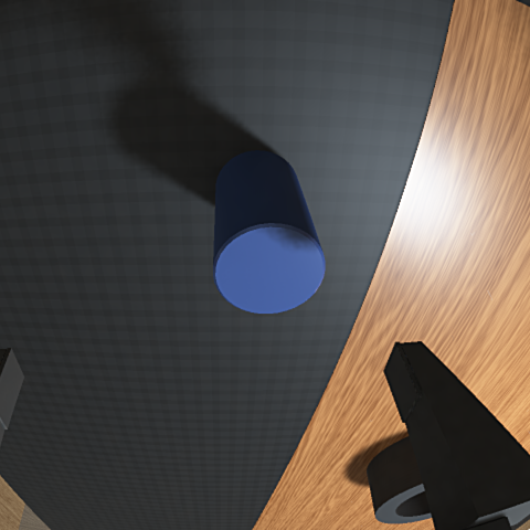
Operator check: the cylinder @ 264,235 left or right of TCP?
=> right
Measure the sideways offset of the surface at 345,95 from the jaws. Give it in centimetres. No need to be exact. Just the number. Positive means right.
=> 6
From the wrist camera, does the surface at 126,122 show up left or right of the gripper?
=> left
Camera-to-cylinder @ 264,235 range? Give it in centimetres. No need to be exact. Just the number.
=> 13
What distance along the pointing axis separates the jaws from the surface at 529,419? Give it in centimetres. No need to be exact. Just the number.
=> 9
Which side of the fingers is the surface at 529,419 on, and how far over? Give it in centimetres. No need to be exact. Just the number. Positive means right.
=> 32
